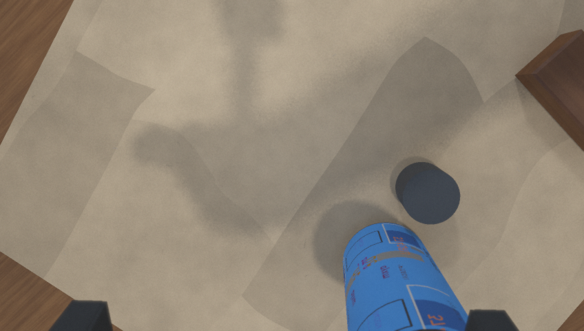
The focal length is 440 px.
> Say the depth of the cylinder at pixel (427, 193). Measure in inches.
9.5 inches
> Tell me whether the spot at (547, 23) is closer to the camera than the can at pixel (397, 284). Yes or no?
No
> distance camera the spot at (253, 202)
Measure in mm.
280 millimeters
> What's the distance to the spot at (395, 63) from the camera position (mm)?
259 millimeters
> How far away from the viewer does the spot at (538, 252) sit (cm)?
27.0 centimeters
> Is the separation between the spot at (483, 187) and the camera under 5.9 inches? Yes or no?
No
